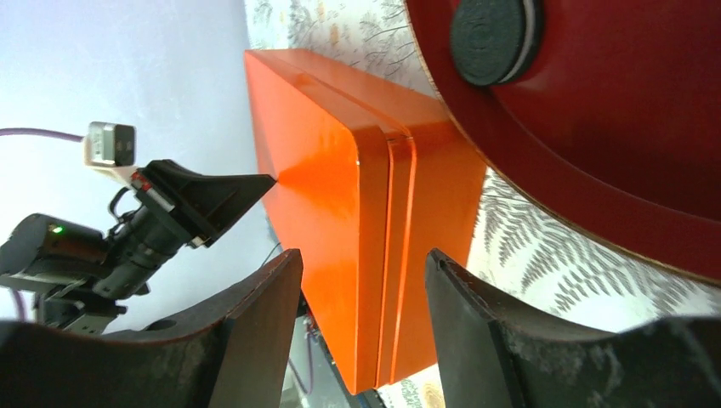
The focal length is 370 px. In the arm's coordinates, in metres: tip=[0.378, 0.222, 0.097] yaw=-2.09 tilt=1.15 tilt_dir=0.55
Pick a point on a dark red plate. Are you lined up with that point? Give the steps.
Dark red plate: at (594, 132)
Spot straight below the gripper: (524, 209)
Gap right in the image ≈ 0.029 m
Gap up in the image ≈ 0.046 m
Image right, in the arm's axes = (cos(yaw), sin(yaw)) = (cos(-2.09), sin(-2.09)) = (-0.496, -0.868)
Image up, in the arm's axes = (-sin(yaw), cos(yaw)) = (0.868, -0.496)
Move = gap right × image right + gap up × image up = 0.029 × (-0.496, -0.868) + 0.046 × (0.868, -0.496) = (0.026, -0.048) m
New position = tip + move = (0.378, 0.222) + (0.026, -0.048) = (0.404, 0.174) m
Length of the move = √(0.026² + (-0.048)²) = 0.055 m
Lined up (within 0.02 m)? 0.055 ≥ 0.02, so no
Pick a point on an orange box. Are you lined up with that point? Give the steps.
Orange box: at (374, 163)
Spot straight below the gripper: (524, 209)
Gap right in the image ≈ -0.032 m
Gap up in the image ≈ 0.026 m
Image right, in the arm's axes = (cos(yaw), sin(yaw)) = (cos(-2.09), sin(-2.09)) = (-0.496, -0.868)
Image up, in the arm's axes = (-sin(yaw), cos(yaw)) = (0.868, -0.496)
Move = gap right × image right + gap up × image up = -0.032 × (-0.496, -0.868) + 0.026 × (0.868, -0.496) = (0.038, 0.015) m
New position = tip + move = (0.378, 0.222) + (0.038, 0.015) = (0.416, 0.237) m
Length of the move = √(0.038² + 0.015²) = 0.041 m
Lined up (within 0.02 m)? 0.041 ≥ 0.02, so no
